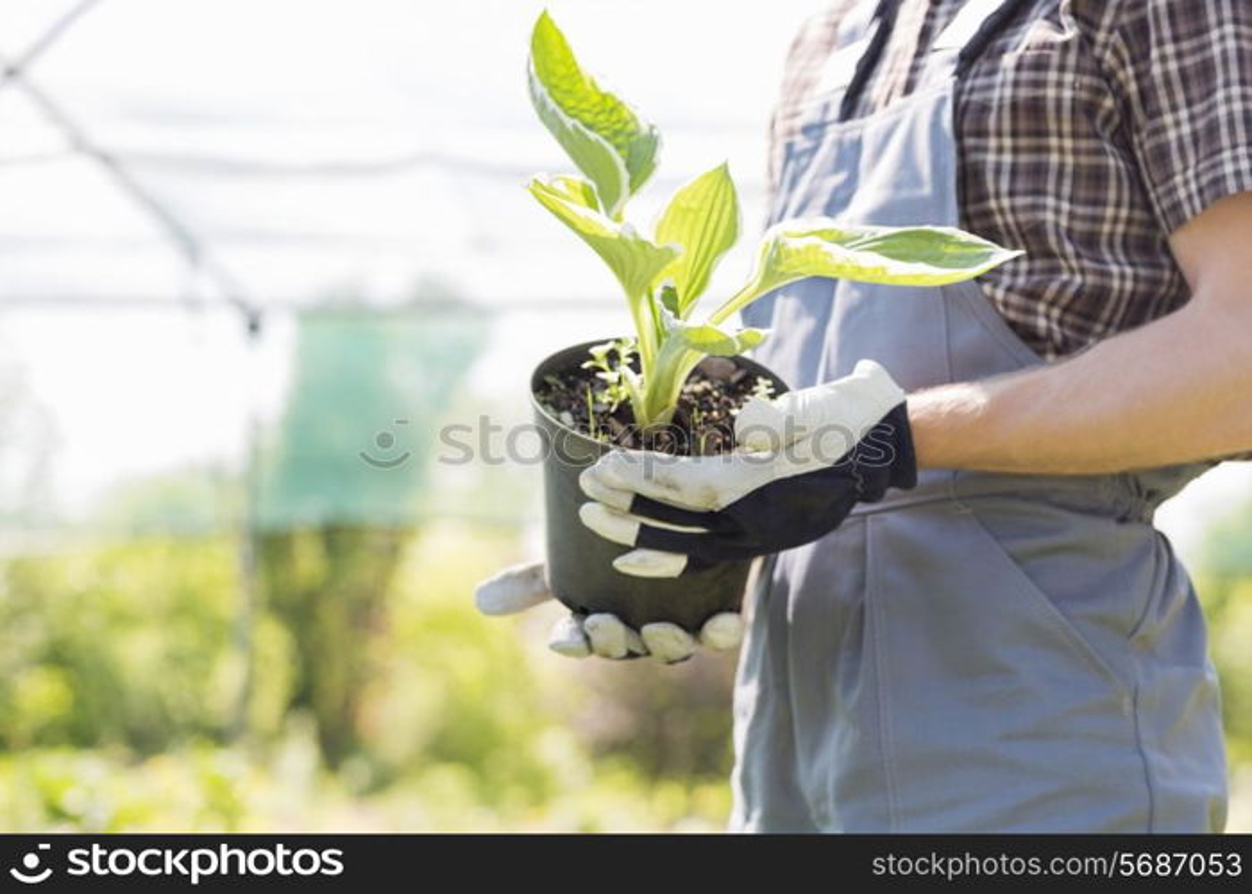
- the pot rim z-depth: 1.3 m
- 3D dist the plant sprout at <700, 235> to the pot rim at <587, 349>: 0.1 m
- camera range to the white gardening glove at <755, 480>: 1.2 m
